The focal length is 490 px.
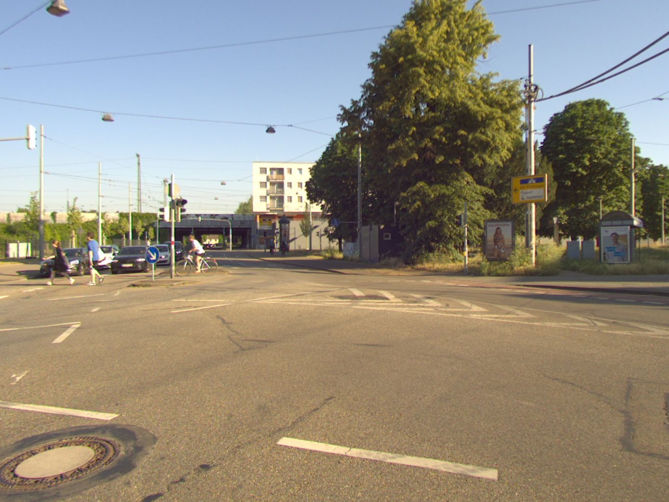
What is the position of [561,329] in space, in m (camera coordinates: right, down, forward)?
(3.87, 1.29, 8.30)

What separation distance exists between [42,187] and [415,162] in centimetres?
2941

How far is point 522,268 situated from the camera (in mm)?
24273

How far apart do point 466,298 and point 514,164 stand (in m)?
21.4

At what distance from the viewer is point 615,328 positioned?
27.5 feet

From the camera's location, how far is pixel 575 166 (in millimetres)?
38606

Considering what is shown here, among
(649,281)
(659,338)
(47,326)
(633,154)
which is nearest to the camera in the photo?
(659,338)

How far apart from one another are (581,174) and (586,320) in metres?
33.0

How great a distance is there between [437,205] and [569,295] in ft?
42.9

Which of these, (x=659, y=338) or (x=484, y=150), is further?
(x=484, y=150)

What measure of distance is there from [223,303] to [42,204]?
34608 millimetres

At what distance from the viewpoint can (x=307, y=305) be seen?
11.1 meters

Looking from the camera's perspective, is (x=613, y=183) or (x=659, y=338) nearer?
(x=659, y=338)

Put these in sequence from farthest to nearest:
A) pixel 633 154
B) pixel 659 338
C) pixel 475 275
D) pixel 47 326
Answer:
1. pixel 633 154
2. pixel 475 275
3. pixel 47 326
4. pixel 659 338

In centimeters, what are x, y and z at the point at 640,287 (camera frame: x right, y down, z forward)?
(1036, 120, 1637)

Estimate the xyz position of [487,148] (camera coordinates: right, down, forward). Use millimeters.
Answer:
(8418, -5447, 26613)

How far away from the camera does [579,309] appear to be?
1092 cm

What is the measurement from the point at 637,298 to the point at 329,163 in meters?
42.2

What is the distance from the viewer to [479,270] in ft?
78.9

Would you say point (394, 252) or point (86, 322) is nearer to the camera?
point (86, 322)

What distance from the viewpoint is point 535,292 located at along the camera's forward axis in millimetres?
16559

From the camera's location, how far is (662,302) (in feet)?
40.8

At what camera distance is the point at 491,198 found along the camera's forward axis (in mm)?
32806
